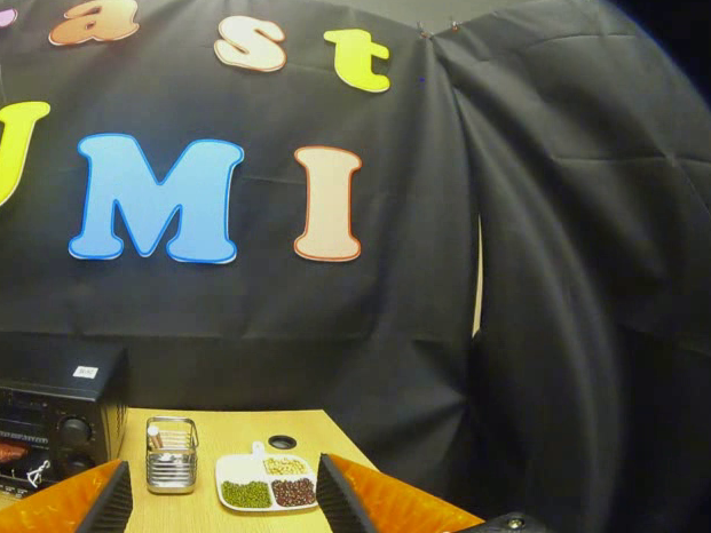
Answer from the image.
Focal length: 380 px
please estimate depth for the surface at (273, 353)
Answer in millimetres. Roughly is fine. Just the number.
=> 726
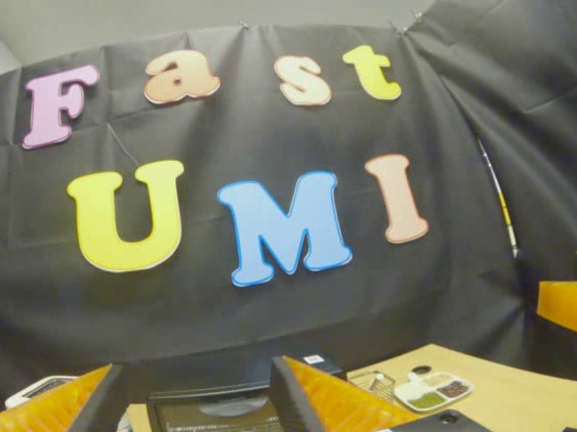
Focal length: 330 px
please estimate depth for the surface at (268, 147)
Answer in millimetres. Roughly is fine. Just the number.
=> 740
